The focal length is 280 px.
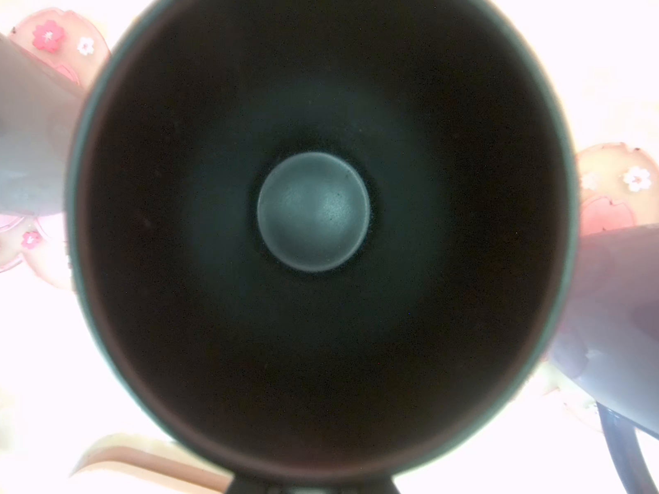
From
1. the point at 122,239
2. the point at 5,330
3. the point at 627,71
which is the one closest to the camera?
the point at 122,239

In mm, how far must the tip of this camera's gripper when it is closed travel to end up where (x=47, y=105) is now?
162

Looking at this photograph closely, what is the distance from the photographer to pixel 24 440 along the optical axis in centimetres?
15.1

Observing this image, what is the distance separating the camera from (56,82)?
120 millimetres

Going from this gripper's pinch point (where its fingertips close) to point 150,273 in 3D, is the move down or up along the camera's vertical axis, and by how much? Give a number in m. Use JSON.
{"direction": "up", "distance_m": 0.042}

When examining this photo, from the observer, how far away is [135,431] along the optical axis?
6.16 inches

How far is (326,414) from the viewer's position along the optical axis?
0.07 meters

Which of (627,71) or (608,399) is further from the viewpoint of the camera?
(627,71)

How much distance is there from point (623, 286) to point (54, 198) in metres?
0.27

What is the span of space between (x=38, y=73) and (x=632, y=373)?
0.27 meters

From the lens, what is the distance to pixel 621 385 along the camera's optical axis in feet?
0.39

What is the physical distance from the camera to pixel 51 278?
0.498 feet

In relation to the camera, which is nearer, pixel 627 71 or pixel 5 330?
pixel 5 330

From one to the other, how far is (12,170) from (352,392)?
162 mm

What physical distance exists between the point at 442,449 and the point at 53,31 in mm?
262

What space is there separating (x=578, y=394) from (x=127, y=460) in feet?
0.88

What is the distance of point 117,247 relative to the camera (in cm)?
5.8

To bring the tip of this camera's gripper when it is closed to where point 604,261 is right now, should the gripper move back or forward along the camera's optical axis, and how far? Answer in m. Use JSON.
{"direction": "forward", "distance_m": 0.035}

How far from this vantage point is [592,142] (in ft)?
0.59

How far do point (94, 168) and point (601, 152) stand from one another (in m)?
0.25

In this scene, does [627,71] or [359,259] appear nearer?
[359,259]

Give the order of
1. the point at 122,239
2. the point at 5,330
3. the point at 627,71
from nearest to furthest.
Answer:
1. the point at 122,239
2. the point at 5,330
3. the point at 627,71

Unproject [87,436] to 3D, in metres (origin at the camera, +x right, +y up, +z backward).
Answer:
(-0.144, -0.104, -0.154)

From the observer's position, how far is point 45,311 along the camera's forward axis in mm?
152

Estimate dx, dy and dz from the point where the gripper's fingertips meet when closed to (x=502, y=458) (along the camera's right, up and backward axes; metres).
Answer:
(0.109, -0.068, -0.080)

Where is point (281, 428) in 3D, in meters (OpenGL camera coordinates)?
(-0.011, -0.039, -0.064)

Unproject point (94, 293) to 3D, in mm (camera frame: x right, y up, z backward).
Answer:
(-46, -8, -50)
